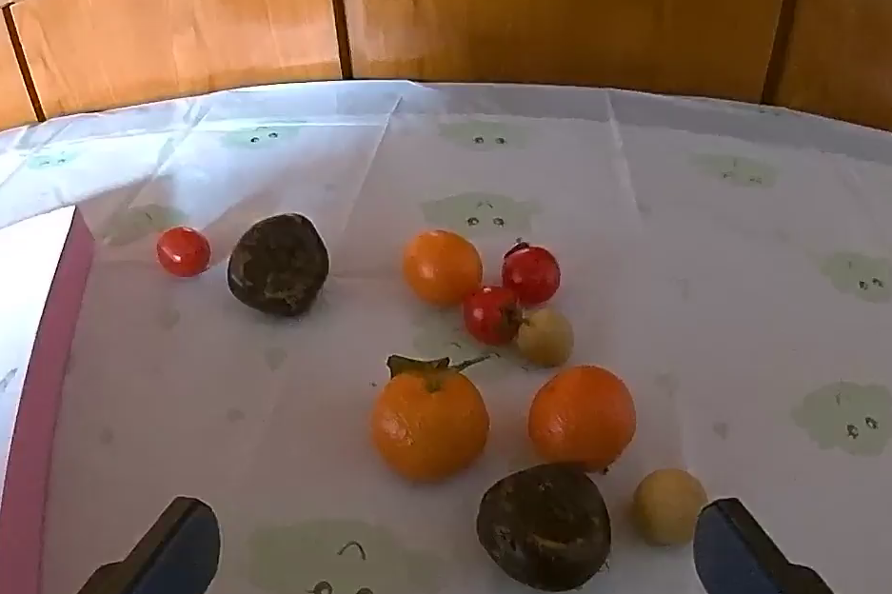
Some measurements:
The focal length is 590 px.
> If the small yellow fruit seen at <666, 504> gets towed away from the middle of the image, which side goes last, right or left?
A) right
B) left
B
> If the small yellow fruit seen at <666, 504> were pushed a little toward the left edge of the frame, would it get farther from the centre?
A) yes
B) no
B
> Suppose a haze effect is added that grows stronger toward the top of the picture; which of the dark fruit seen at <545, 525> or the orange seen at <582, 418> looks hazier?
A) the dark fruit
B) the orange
B
